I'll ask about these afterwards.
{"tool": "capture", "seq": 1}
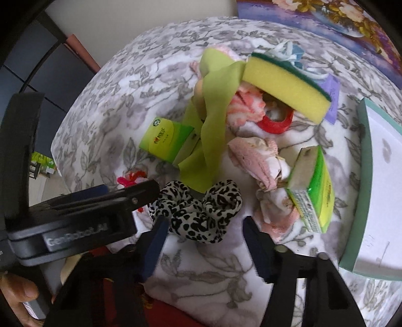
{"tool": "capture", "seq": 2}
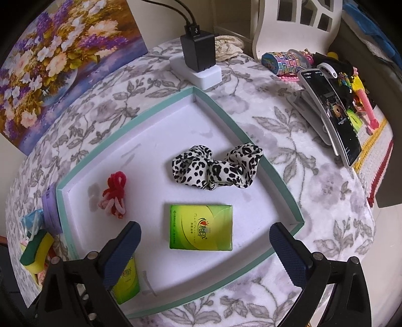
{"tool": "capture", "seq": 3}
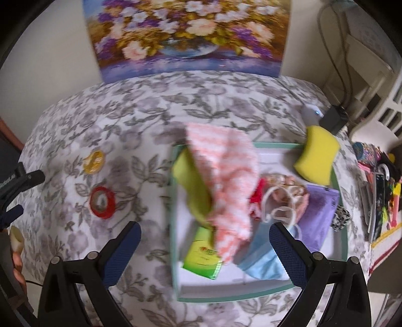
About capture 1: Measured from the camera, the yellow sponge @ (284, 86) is 9 cm away.
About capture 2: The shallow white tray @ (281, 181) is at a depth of 14 cm.
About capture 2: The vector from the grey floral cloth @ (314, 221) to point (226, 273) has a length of 12 cm.
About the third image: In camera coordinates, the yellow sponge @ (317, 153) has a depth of 21 cm.
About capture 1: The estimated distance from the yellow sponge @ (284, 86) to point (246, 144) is 6 cm.
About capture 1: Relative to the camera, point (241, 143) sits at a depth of 10 cm.
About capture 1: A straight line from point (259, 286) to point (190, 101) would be 23 cm long.
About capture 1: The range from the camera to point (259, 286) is 12 cm.
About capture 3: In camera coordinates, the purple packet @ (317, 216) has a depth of 16 cm.
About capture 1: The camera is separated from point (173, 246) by 15 cm.
